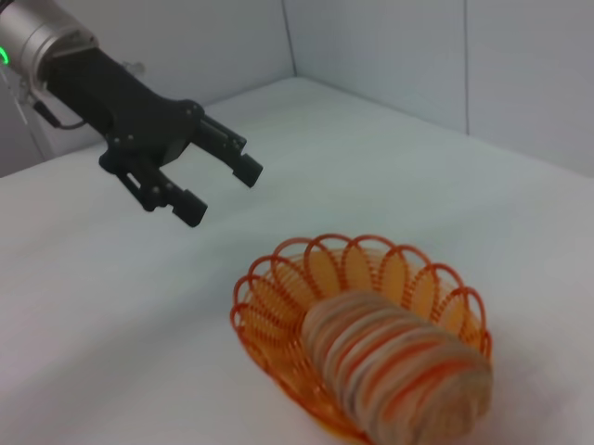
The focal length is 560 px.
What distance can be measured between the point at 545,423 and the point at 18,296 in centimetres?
42.4

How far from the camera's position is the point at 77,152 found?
0.78 metres

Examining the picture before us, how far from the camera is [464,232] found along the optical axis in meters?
0.45

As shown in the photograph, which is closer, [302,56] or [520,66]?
[520,66]

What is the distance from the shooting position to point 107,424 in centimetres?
35.0

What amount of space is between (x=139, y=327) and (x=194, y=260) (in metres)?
0.08

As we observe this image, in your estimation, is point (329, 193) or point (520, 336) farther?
point (329, 193)

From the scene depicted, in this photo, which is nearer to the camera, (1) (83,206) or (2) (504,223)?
(2) (504,223)

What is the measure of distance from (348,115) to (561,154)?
0.922 ft

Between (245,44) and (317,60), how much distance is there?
0.11m

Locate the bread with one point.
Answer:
(395, 366)

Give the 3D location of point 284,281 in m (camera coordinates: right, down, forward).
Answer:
(-0.013, 0.041, 0.396)

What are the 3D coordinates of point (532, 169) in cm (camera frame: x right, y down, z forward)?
(20.8, -5.0, 51.5)

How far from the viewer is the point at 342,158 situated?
1.997 feet

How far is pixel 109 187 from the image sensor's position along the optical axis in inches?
25.86

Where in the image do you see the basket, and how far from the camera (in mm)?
(279,286), 394 mm

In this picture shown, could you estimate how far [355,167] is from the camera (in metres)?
0.58

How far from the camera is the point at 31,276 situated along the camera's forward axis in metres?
0.52

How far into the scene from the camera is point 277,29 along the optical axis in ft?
2.85
